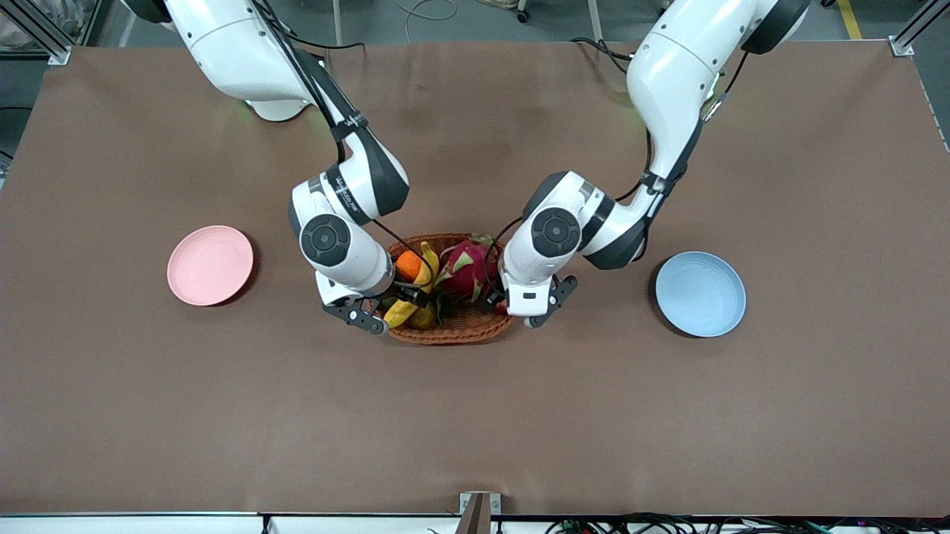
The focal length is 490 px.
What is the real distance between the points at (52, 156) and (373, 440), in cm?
112.3
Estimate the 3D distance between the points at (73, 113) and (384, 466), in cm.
124.6
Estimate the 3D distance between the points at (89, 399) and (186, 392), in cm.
20.6
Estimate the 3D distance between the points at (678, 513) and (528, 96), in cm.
103.1
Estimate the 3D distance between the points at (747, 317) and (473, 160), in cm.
73.0
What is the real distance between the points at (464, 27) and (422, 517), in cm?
226.4
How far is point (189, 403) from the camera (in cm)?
104.1
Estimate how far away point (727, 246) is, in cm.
115.1
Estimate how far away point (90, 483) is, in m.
0.982
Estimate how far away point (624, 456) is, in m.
0.992
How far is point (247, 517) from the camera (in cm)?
96.6
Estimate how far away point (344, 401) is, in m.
1.039
